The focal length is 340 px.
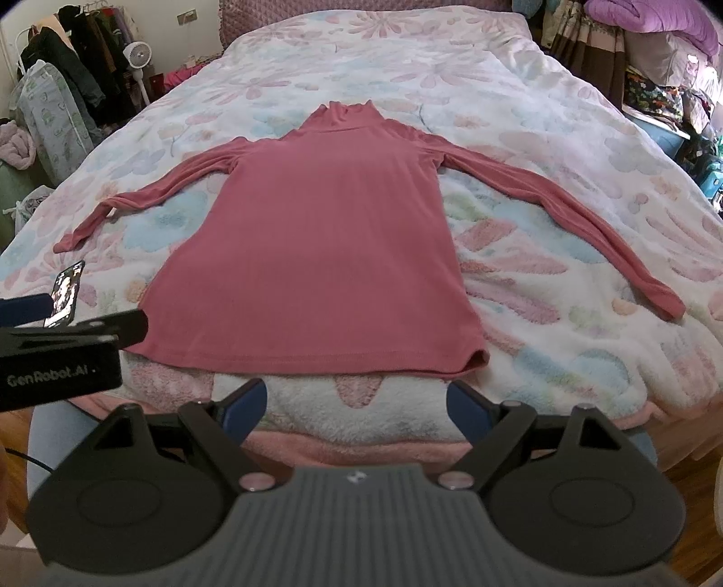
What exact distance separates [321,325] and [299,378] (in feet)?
0.18

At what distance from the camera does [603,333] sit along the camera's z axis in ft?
0.96

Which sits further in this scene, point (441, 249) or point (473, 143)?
point (473, 143)

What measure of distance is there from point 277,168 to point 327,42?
4.169ft

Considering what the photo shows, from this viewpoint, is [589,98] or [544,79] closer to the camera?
[589,98]

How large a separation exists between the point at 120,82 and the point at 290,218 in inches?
97.19

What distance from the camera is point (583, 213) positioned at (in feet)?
1.32

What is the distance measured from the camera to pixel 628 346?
0.847 ft

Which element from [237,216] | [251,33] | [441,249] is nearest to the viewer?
[441,249]

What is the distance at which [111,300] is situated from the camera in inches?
14.12

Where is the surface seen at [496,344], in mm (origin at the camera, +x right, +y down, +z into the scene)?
(132, 37, 298)

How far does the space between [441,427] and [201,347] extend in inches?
9.43

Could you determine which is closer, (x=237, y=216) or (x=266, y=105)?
(x=237, y=216)

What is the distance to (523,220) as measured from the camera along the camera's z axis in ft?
1.34

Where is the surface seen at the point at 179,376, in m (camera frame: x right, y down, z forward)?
(-0.179, 0.072, 0.305)

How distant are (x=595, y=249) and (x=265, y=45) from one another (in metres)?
1.76

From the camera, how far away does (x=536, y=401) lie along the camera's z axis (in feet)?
0.83

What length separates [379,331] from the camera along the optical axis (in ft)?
1.02

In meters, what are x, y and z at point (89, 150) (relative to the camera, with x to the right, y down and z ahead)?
(-1.646, -0.952, 1.434)

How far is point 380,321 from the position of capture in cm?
31.8

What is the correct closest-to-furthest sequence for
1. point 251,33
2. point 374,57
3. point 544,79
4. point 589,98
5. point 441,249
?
point 441,249
point 589,98
point 544,79
point 374,57
point 251,33

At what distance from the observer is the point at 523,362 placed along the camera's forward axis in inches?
11.08

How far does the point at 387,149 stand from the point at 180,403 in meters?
0.48
